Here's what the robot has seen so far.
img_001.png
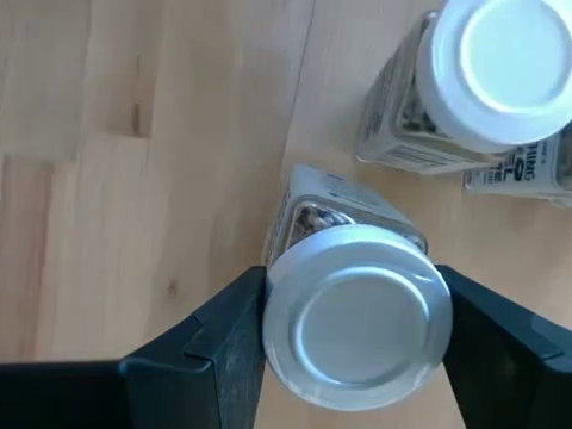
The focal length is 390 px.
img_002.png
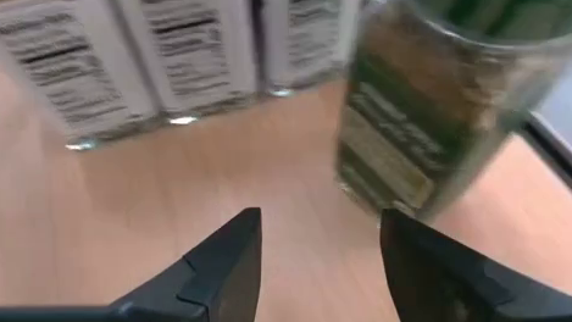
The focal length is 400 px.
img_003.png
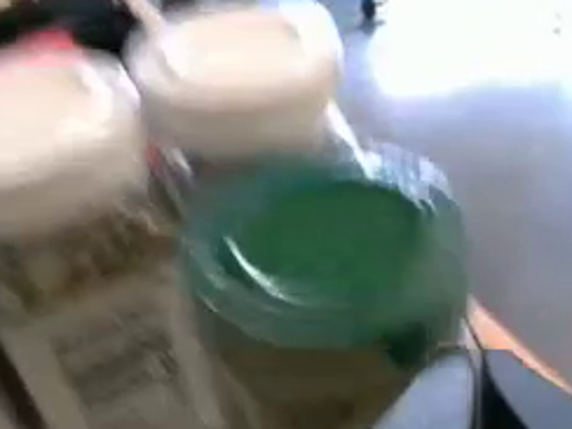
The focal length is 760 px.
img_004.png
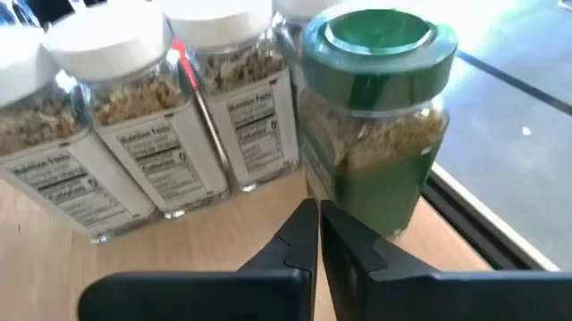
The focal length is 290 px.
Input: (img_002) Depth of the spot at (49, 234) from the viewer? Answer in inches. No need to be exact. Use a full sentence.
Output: The range from the camera to the spot at (49, 234) is 8 inches.
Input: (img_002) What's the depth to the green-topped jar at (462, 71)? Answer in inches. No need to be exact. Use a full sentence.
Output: The green-topped jar at (462, 71) appears at a camera distance of 3 inches.
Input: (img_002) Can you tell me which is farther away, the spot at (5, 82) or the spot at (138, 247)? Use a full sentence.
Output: Given the spot at (5, 82) and the spot at (138, 247), the farther one from the lens is the spot at (5, 82).
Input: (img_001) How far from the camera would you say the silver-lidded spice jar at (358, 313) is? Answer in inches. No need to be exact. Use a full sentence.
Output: The silver-lidded spice jar at (358, 313) lies at roughly 3 inches from the camera.
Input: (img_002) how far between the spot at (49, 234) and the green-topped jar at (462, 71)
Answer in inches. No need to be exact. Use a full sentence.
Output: The spot at (49, 234) and the green-topped jar at (462, 71) sit about 8 inches from each other.
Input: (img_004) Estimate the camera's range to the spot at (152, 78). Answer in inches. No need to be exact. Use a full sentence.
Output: Relative to the camera, the spot at (152, 78) sits at a depth of 5 inches.
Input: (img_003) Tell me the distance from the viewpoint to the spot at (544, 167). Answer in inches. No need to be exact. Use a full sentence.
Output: The photo places the spot at (544, 167) at a depth of 64 inches.
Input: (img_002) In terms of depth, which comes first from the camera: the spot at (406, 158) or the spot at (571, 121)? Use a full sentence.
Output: Between the spot at (571, 121) and the spot at (406, 158), the nearer to the camera turns out to be the spot at (406, 158).
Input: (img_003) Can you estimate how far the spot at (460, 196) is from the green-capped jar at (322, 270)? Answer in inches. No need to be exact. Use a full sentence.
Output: The distance separating the green-capped jar at (322, 270) and the spot at (460, 196) is roughly 60 inches.
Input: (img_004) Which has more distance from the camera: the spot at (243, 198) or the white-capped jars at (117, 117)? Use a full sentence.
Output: Of the two, the white-capped jars at (117, 117) and the spot at (243, 198), the farther is the spot at (243, 198).
